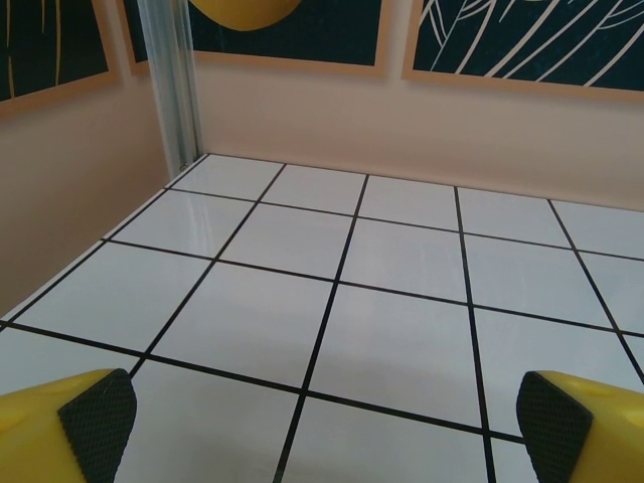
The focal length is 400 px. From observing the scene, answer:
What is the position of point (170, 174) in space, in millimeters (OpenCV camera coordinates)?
(-188, -87, 500)

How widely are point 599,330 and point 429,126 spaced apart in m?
0.27

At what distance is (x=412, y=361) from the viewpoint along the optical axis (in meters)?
0.24

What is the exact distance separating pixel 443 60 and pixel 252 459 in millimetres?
407

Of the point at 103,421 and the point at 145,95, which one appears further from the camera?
the point at 145,95

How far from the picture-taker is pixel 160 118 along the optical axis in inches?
18.02

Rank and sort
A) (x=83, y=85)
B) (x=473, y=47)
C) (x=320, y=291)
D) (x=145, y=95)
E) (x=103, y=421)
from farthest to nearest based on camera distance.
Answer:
1. (x=145, y=95)
2. (x=473, y=47)
3. (x=83, y=85)
4. (x=320, y=291)
5. (x=103, y=421)

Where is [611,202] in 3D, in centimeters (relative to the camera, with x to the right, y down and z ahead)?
(32.9, -4.6, 44.5)

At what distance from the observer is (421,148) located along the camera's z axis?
1.534 feet

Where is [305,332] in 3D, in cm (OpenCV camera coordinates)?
(-1.0, 5.8, 26.2)

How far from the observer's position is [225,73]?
471 mm

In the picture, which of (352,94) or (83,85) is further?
(352,94)

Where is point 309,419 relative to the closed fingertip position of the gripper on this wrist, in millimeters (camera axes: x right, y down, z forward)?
(-7, 59, 118)

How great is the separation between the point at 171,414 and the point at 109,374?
0.14 metres

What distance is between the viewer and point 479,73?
41.5 cm

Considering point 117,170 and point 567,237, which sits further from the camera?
point 117,170

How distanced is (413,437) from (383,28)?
386 mm

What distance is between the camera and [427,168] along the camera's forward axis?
18.75 inches

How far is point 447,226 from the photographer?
37.8cm

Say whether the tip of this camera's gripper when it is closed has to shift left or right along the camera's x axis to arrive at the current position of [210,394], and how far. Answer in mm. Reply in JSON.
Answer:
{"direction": "left", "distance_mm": 62}

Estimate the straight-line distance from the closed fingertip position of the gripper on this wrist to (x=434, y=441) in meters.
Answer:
0.14

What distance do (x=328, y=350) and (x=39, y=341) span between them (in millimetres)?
181

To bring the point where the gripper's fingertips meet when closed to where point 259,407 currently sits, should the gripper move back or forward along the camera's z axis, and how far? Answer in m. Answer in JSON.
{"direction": "forward", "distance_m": 0.122}

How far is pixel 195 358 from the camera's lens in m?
0.24

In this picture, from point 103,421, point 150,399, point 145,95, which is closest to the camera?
point 103,421

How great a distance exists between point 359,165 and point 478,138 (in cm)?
13.9

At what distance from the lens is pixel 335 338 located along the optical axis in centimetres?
25.9
